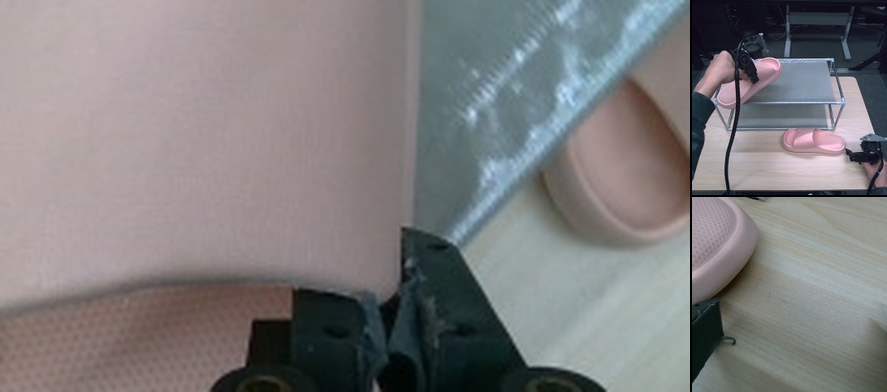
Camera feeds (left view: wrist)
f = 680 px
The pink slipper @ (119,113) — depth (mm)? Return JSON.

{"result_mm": 89}

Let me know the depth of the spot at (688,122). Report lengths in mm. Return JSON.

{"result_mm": 324}

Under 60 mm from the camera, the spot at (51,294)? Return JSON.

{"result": false}

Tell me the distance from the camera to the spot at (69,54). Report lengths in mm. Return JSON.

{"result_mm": 91}

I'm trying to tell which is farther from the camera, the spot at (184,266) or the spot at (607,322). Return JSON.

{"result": "spot at (607,322)"}

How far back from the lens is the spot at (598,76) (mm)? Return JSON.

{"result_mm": 212}

